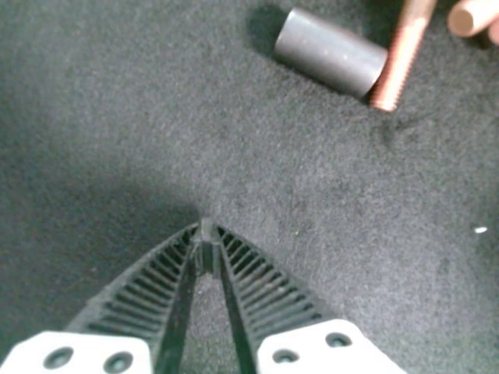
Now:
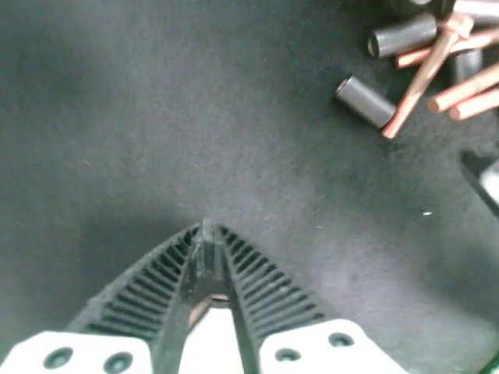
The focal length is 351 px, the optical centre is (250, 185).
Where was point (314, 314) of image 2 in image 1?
on the gripper
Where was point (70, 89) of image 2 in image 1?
out of view
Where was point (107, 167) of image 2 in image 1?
out of view
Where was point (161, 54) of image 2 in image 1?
out of view
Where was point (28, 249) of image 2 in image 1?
out of view
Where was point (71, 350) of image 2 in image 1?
on the gripper
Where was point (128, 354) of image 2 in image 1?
on the gripper
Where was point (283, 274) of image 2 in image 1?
on the gripper
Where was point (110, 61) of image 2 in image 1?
out of view
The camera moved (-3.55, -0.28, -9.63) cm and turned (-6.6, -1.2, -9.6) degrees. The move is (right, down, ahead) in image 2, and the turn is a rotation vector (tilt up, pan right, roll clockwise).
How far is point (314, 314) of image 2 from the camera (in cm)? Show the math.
Match in image 1: it moves with the camera, so can't triangulate
Depth by eye ≈ 8.8 cm
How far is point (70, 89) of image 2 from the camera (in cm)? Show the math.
Match in image 1: out of view, so can't triangulate
Depth by eye ≈ 21.6 cm
